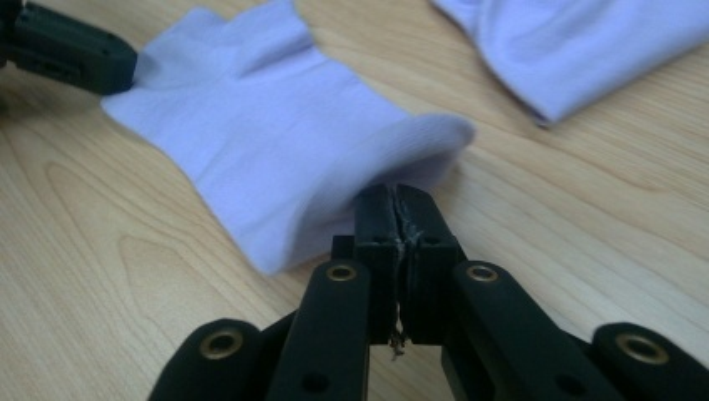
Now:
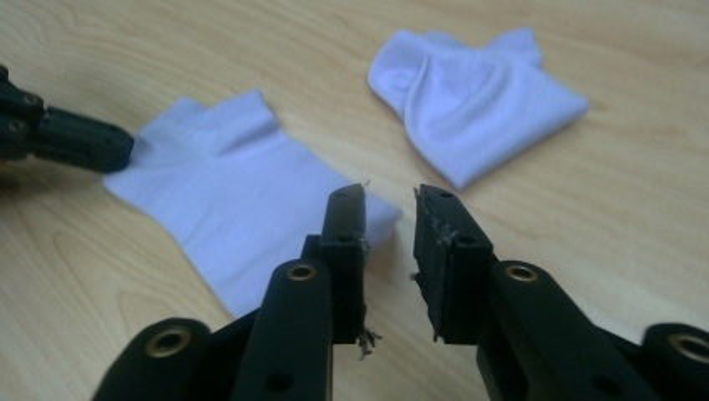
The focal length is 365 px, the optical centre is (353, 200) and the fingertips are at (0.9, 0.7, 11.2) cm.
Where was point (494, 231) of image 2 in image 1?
[592, 181]
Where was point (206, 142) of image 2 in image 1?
[224, 61]
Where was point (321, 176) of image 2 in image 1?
[367, 106]
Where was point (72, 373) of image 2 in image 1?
[65, 326]
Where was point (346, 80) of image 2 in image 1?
out of view
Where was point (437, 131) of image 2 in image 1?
[518, 53]
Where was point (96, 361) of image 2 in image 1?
[93, 315]
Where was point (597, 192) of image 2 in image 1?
out of view
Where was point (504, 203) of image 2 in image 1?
[608, 145]
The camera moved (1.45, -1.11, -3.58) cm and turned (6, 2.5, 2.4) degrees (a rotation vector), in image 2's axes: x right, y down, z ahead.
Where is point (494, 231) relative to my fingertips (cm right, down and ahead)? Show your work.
In image 1: (592, 181)
Lens distortion: small
Without the rotation = (592, 181) rotated by (-6, -2.5, -2.4) degrees = (569, 210)
Disparity in x = 569 - 494 = 75 px
Pixels from centre = 569 - 353 = 216 px
Depth = (focal length * move right - pixels from centre * move ahead) / disparity = (365 * 1.45 - 216 * (-3.58)) / 75 = (529.25 - (-773.28)) / 75 = 1302.53 / 75 = 17.4 cm
Right of the camera = (x - centre x) * depth / focal length = (494 - 353) * 17.4 / 365 = 6.7 cm
Down from the camera = (y - centre y) * depth / focal length = (231 - 200) * 17.4 / 365 = 1.5 cm
Offset = (right, down, depth) - fingertips = (6.7, 1.5, 17.4) - (0.9, 0.7, 11.2) = (5.8, 0.8, 6.2) cm
Between the fingers? no
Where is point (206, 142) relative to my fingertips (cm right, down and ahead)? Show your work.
In image 1: (224, 61)
Lens distortion: small
Without the rotation = (224, 61) rotated by (-6, -2.5, -2.4) degrees = (206, 107)
Disparity in y = 107 - 142 = -35 px
Pixels from centre = 107 - 200 = -93 px
Depth = (focal length * move down - pixels from centre * move ahead) / disparity = (365 * (-1.11) - (-93) * (-3.58)) / (-35) = (-405.15 - 332.94) / (-35) = -738.09 / (-35) = 21.1 cm
Right of the camera = (x - centre x) * depth / focal length = (206 - 353) * 21.1 / 365 = -8.5 cm
Down from the camera = (y - centre y) * depth / focal length = (142 - 200) * 21.1 / 365 = -3.4 cm
Offset = (right, down, depth) - fingertips = (-8.5, -3.4, 21.1) - (0.9, 0.7, 11.2) = (-9.4, -4.1, 9.9) cm
Between the fingers? no
